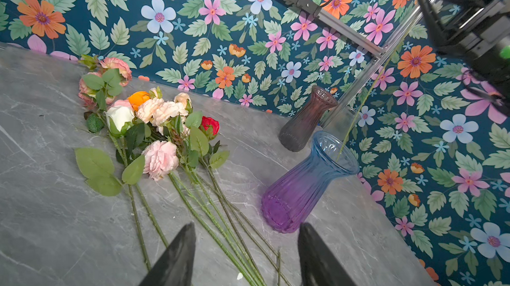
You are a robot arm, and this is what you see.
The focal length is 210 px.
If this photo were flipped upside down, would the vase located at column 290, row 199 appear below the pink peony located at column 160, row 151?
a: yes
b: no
b
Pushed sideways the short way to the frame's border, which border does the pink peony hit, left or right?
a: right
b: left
b
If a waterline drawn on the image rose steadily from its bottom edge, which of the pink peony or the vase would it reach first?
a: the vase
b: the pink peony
a
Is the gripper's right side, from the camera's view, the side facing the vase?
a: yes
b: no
a
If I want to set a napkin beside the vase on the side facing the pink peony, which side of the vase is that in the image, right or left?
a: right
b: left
b
